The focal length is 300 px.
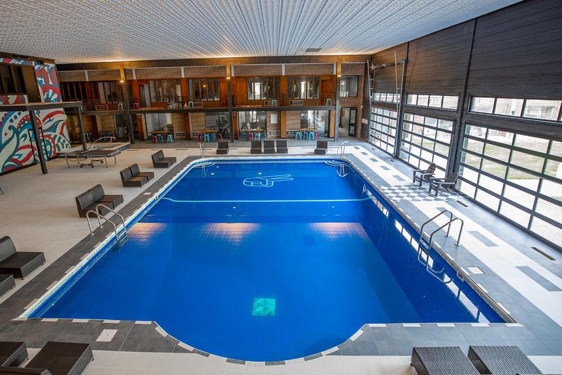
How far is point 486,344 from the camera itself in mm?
4537

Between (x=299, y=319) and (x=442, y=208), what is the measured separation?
5.96m

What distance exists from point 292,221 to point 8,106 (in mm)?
11582

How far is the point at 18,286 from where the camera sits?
213 inches

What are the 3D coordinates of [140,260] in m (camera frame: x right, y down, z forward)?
(-3.34, 1.72, 7.08)

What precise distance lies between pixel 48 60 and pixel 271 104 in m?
12.5

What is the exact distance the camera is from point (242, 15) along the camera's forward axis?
7.95 m

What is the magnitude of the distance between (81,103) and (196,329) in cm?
1480

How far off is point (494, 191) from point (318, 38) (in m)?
8.24

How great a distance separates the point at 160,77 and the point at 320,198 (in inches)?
593

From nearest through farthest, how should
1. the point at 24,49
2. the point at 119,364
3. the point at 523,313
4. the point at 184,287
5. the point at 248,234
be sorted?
1. the point at 119,364
2. the point at 523,313
3. the point at 184,287
4. the point at 248,234
5. the point at 24,49

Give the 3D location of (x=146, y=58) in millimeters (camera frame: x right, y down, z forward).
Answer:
(-7801, -7461, 16942)

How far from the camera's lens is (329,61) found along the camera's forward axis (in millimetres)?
18819

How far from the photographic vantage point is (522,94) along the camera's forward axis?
7.50 metres

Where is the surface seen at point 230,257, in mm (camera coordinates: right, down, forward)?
(-1222, 1661, 7244)

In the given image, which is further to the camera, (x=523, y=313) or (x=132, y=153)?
(x=132, y=153)

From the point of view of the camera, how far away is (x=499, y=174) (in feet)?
28.1

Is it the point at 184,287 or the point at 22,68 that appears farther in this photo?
the point at 22,68

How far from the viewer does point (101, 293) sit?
5889 mm

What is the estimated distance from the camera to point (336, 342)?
494 centimetres

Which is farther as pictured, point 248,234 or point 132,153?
point 132,153

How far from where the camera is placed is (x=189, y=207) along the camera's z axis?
1025 cm

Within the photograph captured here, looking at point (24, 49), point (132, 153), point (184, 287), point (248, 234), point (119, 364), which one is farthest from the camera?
point (132, 153)
